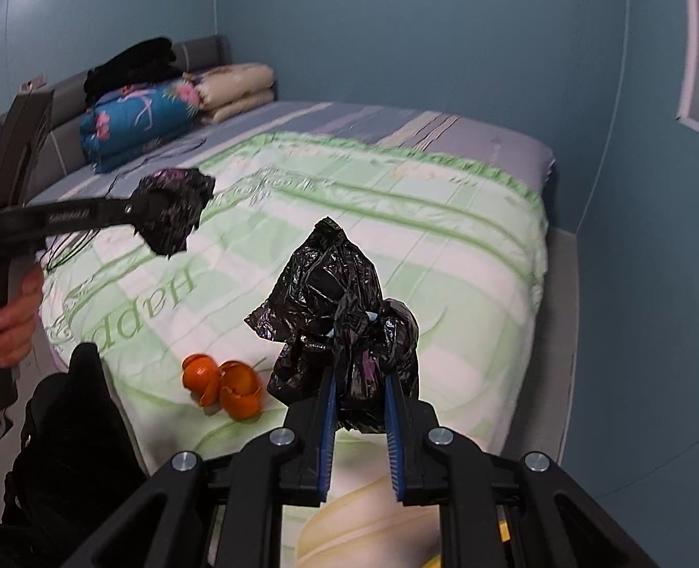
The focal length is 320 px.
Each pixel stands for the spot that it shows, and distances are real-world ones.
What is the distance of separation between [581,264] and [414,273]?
123.9 centimetres

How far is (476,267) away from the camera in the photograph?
450 millimetres

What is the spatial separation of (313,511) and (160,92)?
177.0cm

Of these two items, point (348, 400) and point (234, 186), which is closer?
point (348, 400)

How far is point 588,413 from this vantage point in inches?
24.38

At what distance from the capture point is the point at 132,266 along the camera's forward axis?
1.716ft

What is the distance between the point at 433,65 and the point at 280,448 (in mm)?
1813

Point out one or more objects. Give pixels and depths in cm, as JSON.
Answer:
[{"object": "quilt", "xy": [413, 226], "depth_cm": 54.7}, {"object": "peel", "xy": [226, 384], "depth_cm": 30.3}]

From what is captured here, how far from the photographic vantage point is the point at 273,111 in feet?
5.386

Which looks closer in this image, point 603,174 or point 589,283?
point 589,283

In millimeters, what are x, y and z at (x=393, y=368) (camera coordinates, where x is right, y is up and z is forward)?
(16, -31, 112)

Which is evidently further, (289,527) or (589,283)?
(589,283)

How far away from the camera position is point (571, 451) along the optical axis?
60.0 cm

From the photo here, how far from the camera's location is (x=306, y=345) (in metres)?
0.126

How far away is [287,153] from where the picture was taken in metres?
0.896

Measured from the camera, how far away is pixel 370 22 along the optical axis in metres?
1.344

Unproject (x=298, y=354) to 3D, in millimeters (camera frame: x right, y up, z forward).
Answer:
(-22, -29, 131)

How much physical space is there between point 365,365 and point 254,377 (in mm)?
246
